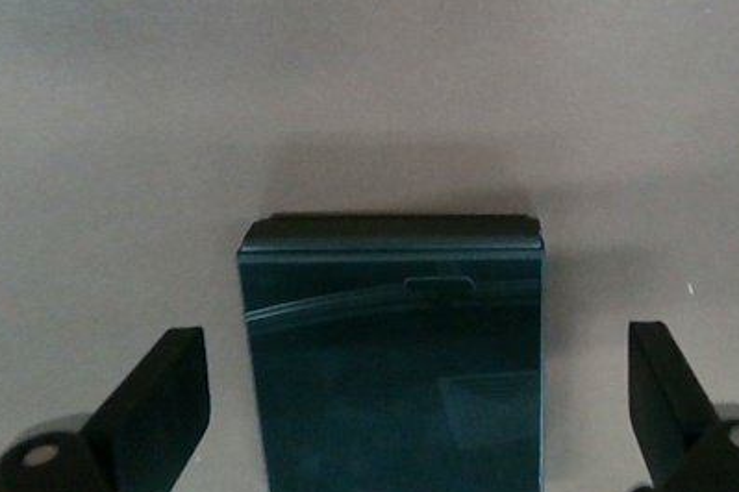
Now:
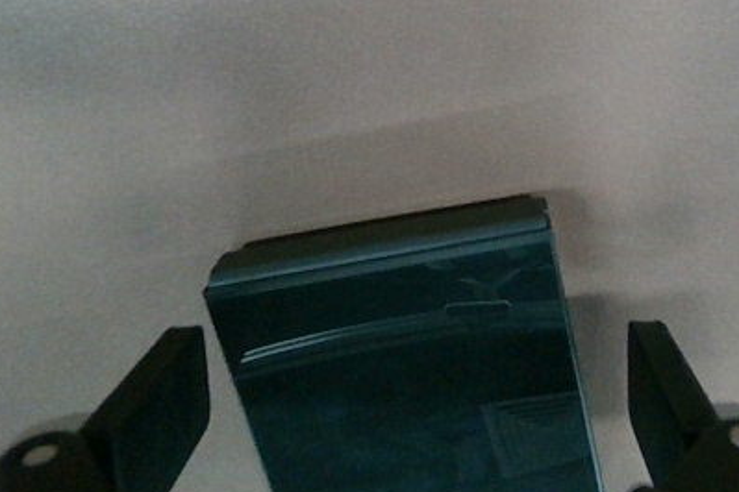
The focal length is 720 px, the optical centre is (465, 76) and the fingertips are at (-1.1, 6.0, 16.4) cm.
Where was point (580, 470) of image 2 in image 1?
[528, 446]
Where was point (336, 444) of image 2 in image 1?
[325, 399]
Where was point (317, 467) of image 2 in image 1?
[306, 416]
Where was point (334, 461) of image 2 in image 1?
[321, 414]
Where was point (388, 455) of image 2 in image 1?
[364, 420]
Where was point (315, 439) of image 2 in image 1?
[309, 392]
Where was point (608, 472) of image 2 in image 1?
[548, 446]
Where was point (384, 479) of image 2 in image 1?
[359, 440]
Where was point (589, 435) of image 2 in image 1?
[541, 413]
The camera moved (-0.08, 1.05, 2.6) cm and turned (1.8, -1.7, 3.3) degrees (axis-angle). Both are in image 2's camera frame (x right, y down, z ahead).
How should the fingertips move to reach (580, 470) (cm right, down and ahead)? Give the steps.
In image 1: (528, 446)
Lens distortion: small
With the camera's turn undone = (528, 446) rotated by (-1.8, 1.7, -3.3) degrees = (573, 471)
Disparity in x = 573 - 580 = -7 px, too small to triangulate
Depth ≈ 14.6 cm
Right of the camera = (x - centre x) × depth / focal length = (580 - 465) × 14.6 / 720 = 2.3 cm
Down from the camera = (y - centre y) × depth / focal length = (470 - 76) × 14.6 / 720 = 8.0 cm
From the fingertips = (right, down, depth) - fingertips = (2.3, 8.0, 14.6) - (-1.1, 6.0, 16.4) = (3.4, 2.0, -1.8) cm
Is that point where the fingertips would close? no
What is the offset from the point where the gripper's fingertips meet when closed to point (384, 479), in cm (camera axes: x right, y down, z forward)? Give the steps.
In image 1: (359, 440)
Lens distortion: small, but the shift is too small to rely on once the turn is undone
Depth ≈ 14.6 cm
Right of the camera = (x - centre x) × depth / focal length = (384 - 465) × 14.6 / 720 = -1.6 cm
Down from the camera = (y - centre y) × depth / focal length = (479 - 76) × 14.6 / 720 = 8.2 cm
From the fingertips = (right, down, depth) - fingertips = (-1.6, 8.2, 14.6) - (-1.1, 6.0, 16.4) = (-0.5, 2.2, -1.8) cm
Is that point where the fingertips would close? no
